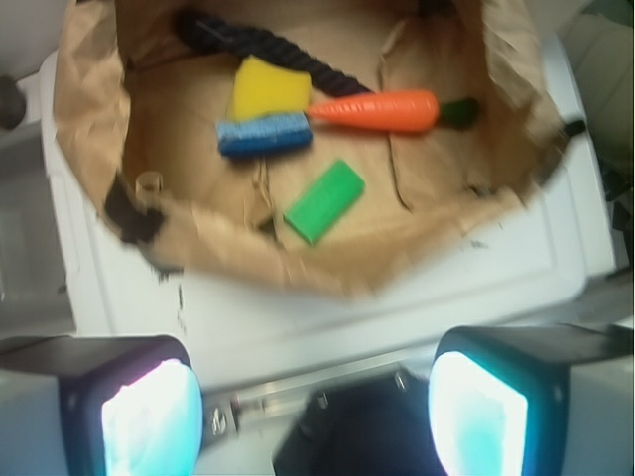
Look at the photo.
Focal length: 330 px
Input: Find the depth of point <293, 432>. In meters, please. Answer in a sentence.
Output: The z-distance from the camera to point <293, 432> is 0.240 m.
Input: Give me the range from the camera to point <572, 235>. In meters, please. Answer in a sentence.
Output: In camera coordinates, point <572, 235> has a depth of 0.254 m.
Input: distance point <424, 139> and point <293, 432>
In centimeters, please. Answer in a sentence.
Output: The estimated distance from point <293, 432> to point <424, 139> is 24.5 cm.
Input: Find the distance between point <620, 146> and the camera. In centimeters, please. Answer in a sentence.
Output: Point <620, 146> is at a depth of 38.2 cm.
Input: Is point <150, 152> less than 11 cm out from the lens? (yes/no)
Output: no
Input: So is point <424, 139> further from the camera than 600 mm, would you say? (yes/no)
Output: no
